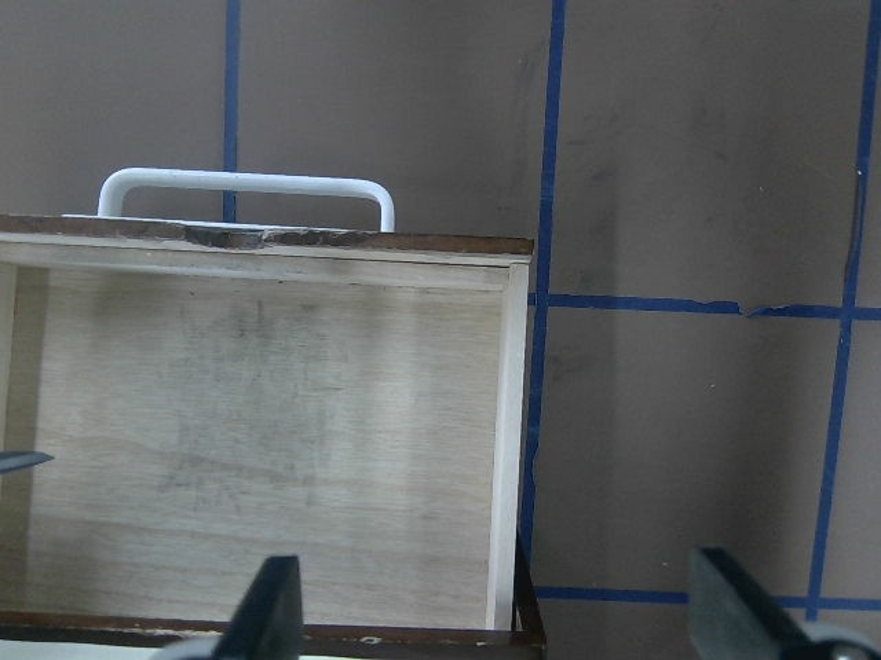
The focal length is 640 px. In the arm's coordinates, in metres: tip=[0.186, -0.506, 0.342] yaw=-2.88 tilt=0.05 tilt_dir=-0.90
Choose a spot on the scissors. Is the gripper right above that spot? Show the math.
Scissors: pixel (14, 461)
Spot straight below the gripper: (472, 409)
Offset right in the image ≈ -0.267 m
Offset up in the image ≈ -0.024 m
Image right, in the arm's axes = (cos(yaw), sin(yaw)) = (cos(-2.88), sin(-2.88)) = (-0.966, -0.259)
Image up, in the arm's axes = (-sin(yaw), cos(yaw)) = (0.259, -0.966)
Move = offset right × image right + offset up × image up = -0.267 × (-0.966, -0.259) + (-0.024) × (0.259, -0.966) = (0.252, 0.092) m
Target = tip + move = (0.186, -0.506) + (0.252, 0.092) = (0.438, -0.414) m
Distance to move = √(0.252² + 0.092²) = 0.268 m
Lined up (within 0.02 m)? 0.268 ≥ 0.02, so no
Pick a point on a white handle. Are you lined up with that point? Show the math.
White handle: pixel (120, 182)
Spot straight below the gripper: (472, 409)
Offset right in the image ≈ -0.193 m
Offset up in the image ≈ 0.134 m
Image right, in the arm's axes = (cos(yaw), sin(yaw)) = (cos(-2.88), sin(-2.88)) = (-0.966, -0.259)
Image up, in the arm's axes = (-sin(yaw), cos(yaw)) = (0.259, -0.966)
Move = offset right × image right + offset up × image up = -0.193 × (-0.966, -0.259) + 0.134 × (0.259, -0.966) = (0.221, -0.079) m
Target = tip + move = (0.186, -0.506) + (0.221, -0.079) = (0.407, -0.585) m
Distance to move = √(0.221² + (-0.079)²) = 0.235 m
Lined up (within 0.02 m)? 0.235 ≥ 0.02, so no
